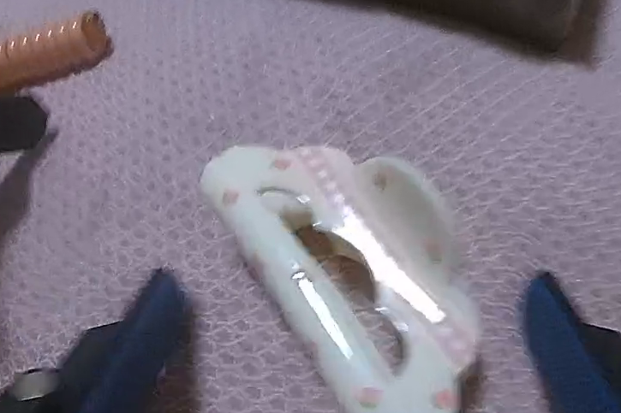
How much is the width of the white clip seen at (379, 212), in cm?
3.7 cm wide.

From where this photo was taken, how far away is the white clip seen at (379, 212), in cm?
Maybe 10.4 cm.

